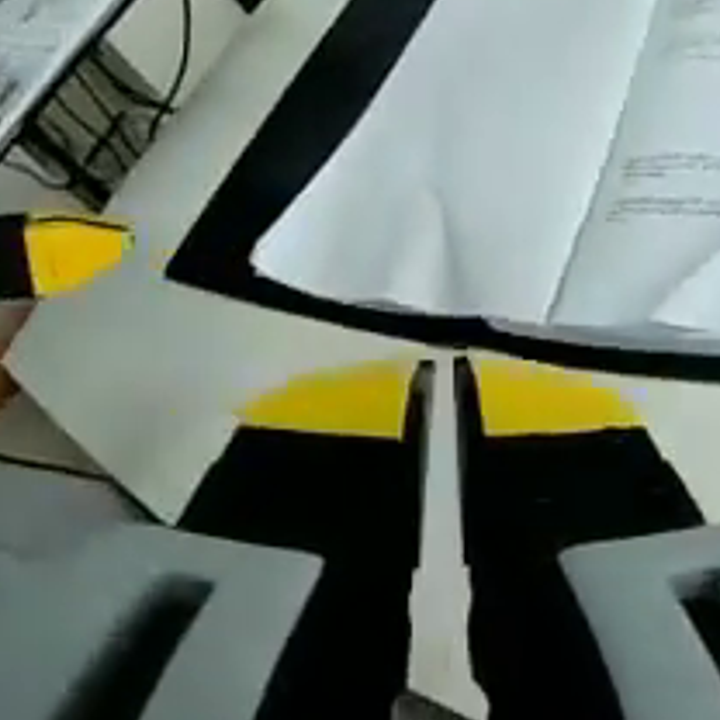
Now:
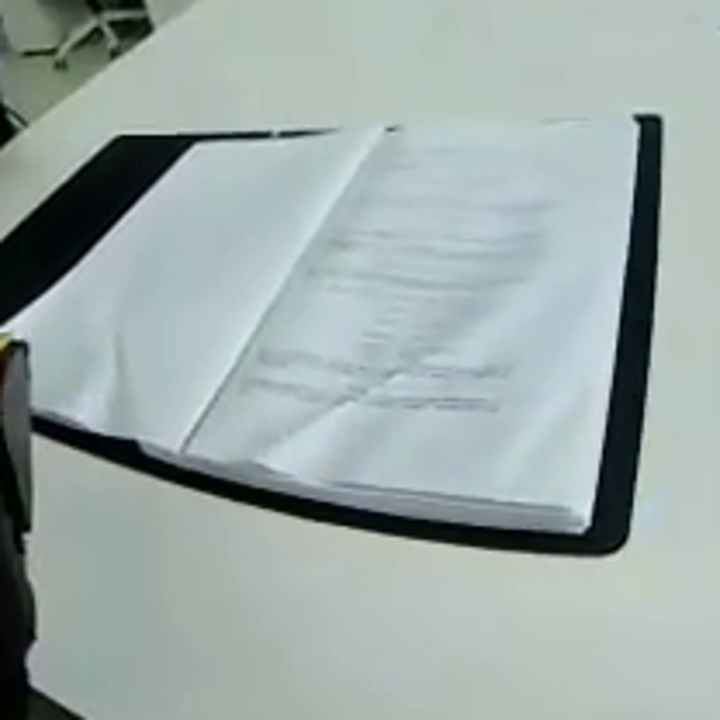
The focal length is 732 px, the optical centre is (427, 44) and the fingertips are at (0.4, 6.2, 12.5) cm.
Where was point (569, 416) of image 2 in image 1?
out of view
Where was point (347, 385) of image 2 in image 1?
out of view
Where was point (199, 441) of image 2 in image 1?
[569, 302]
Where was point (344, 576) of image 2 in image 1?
out of view
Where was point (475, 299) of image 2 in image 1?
out of view
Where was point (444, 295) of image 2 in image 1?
out of view
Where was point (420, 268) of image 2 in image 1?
out of view
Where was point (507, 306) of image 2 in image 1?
out of view
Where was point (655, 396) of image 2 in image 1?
out of view
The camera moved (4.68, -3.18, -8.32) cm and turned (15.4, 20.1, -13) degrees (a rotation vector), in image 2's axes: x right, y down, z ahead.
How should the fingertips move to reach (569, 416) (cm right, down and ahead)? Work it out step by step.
Same point in image 1: out of view, so can't triangulate
Depth ≈ 26.8 cm
Right of the camera ≈ 5.8 cm
Down from the camera ≈ 15.2 cm
From the fingertips = (right, down, depth) − fingertips = (5.8, 15.2, 26.8) − (0.4, 6.2, 12.5) = (5.4, 9.0, 14.3) cm
Is that point where the fingertips would close? no
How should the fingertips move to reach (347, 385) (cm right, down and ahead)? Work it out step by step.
Same point in image 1: out of view, so can't triangulate
Depth ≈ 31.1 cm
Right of the camera ≈ -3.7 cm
Down from the camera ≈ 15.8 cm
From the fingertips = (right, down, depth) − fingertips = (-3.7, 15.8, 31.1) − (0.4, 6.2, 12.5) = (-4.1, 9.6, 18.6) cm
Is that point where the fingertips would close? no
